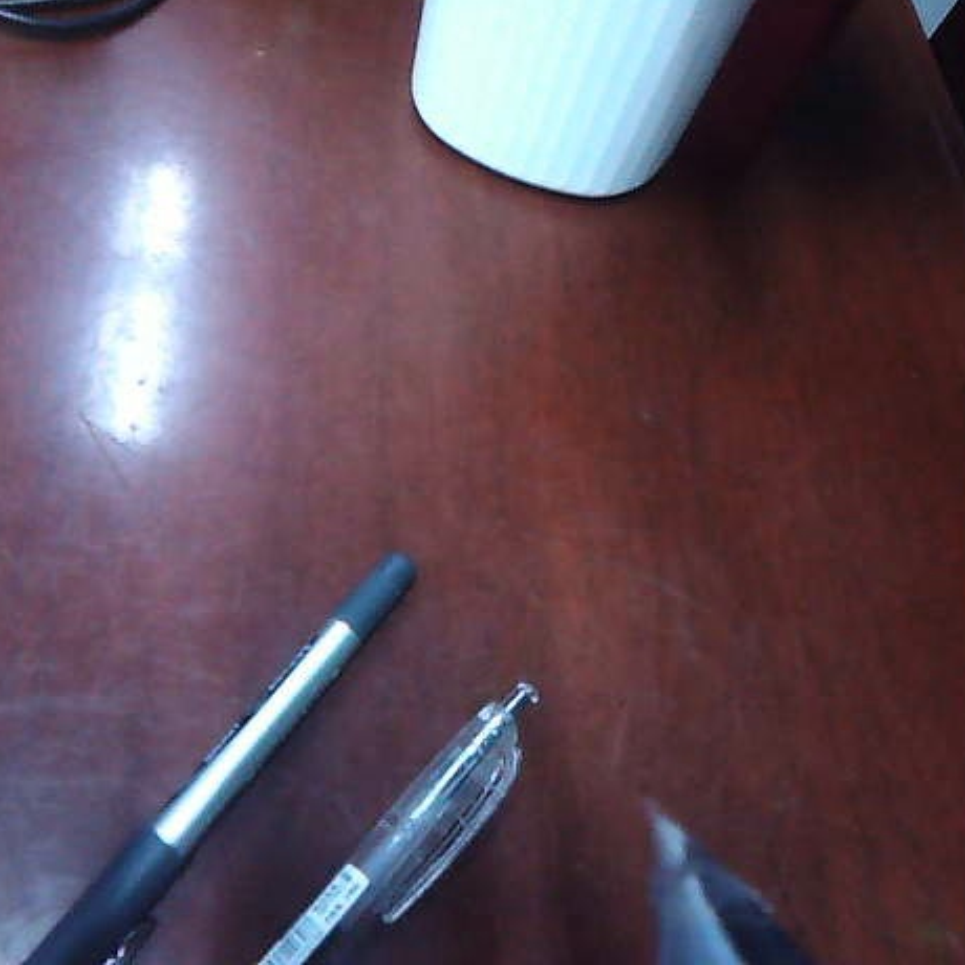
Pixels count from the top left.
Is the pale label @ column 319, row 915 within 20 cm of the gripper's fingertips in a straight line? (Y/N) Y
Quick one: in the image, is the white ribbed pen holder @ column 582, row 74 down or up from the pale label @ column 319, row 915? up
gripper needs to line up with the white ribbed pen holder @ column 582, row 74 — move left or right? right
